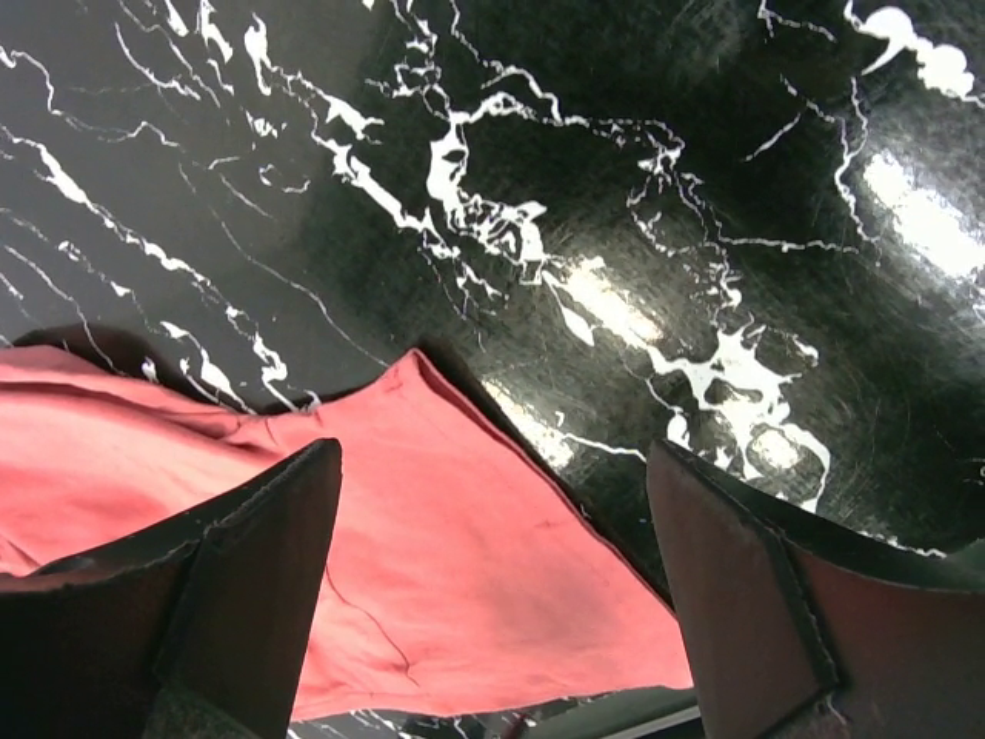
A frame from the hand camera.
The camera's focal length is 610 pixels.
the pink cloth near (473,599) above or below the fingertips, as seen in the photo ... below
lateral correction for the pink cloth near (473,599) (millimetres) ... left 11
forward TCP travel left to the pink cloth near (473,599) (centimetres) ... 2.8
